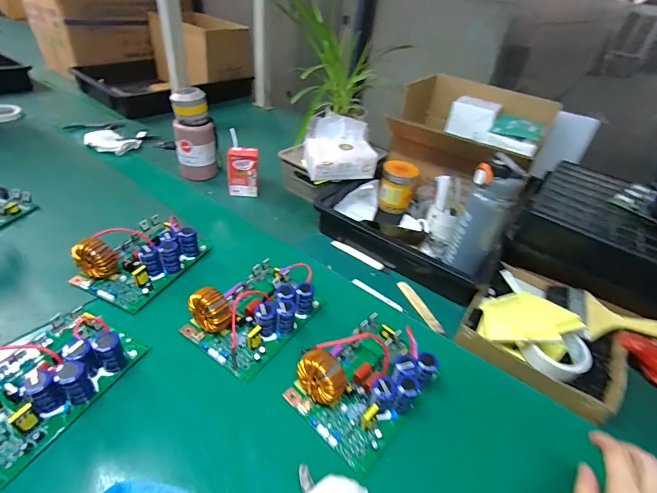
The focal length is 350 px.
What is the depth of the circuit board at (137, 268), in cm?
60.8
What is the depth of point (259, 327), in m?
0.52
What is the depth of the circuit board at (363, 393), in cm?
47.0
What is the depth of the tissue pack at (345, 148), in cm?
76.9
